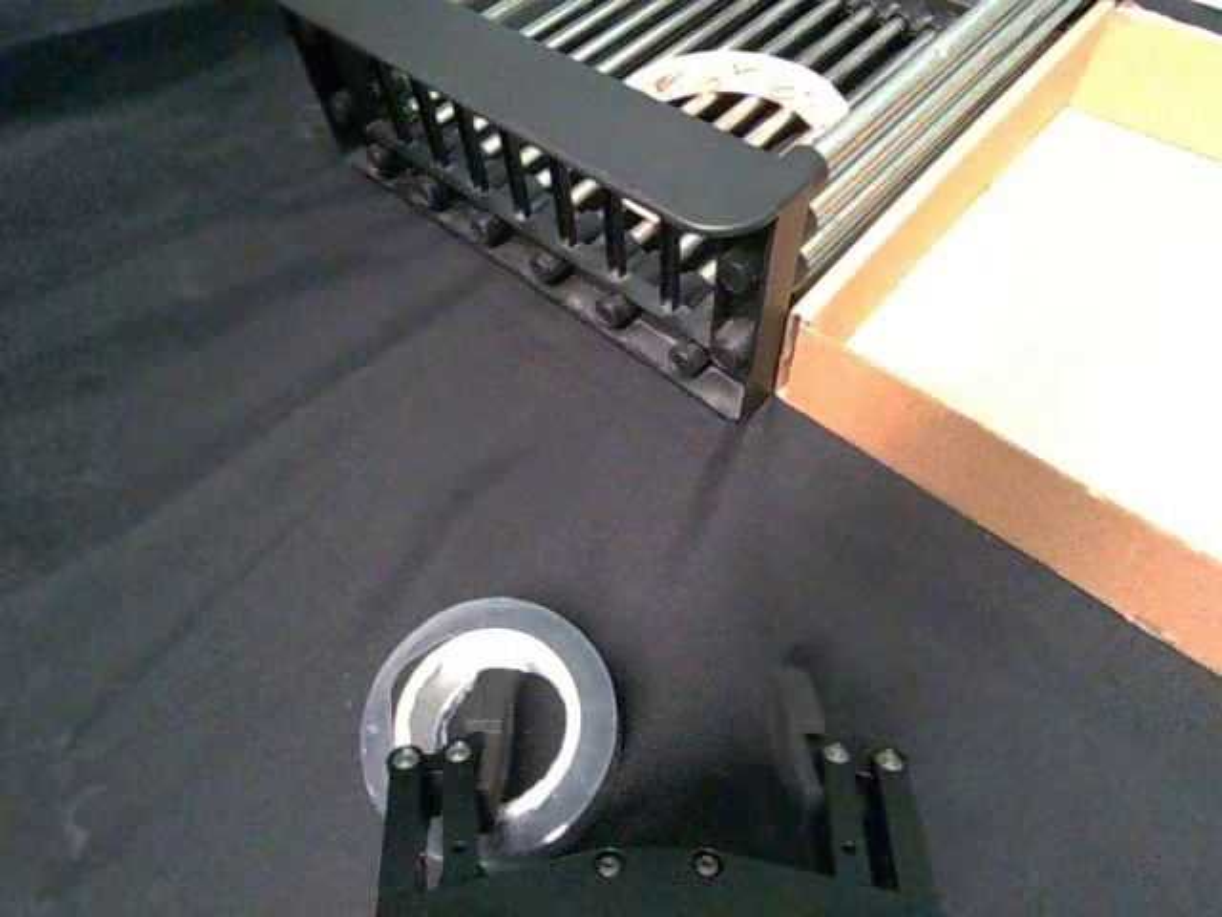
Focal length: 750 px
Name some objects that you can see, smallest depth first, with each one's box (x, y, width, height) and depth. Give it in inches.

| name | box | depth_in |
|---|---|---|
| cardboard box | [779, 2, 443, 669] | 9.7 |
| black metal dish rack | [283, 0, 679, 418] | 10.5 |

